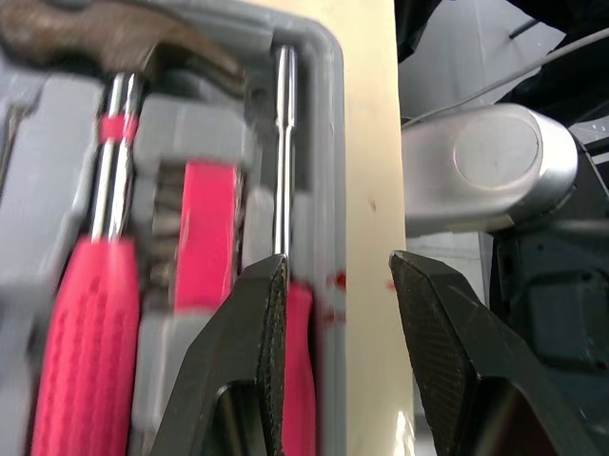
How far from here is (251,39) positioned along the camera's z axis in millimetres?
133

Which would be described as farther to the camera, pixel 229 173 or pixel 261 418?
pixel 229 173

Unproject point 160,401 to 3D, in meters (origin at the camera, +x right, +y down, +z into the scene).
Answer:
(-0.039, 0.045, 0.098)

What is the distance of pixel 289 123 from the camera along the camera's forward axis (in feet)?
0.431

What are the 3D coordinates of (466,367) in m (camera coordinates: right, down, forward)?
(0.026, 0.022, 0.061)

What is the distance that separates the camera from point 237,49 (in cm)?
13.4

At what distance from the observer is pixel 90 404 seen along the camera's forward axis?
92 mm

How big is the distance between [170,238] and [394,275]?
0.066 m

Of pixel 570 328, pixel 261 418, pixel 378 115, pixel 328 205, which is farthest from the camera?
pixel 570 328

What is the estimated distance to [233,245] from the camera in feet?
0.378

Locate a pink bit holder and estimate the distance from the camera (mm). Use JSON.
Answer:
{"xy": [205, 228], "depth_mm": 113}

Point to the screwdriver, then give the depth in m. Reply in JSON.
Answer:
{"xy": [284, 153], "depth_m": 0.129}

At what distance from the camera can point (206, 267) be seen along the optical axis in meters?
0.110

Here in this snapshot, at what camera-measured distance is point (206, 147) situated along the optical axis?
0.391ft

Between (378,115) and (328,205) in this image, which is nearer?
(328,205)

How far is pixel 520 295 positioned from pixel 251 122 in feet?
0.756

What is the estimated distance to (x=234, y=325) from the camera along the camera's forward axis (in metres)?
0.069

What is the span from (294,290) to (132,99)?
79 millimetres

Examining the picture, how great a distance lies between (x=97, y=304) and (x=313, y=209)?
7.0 centimetres
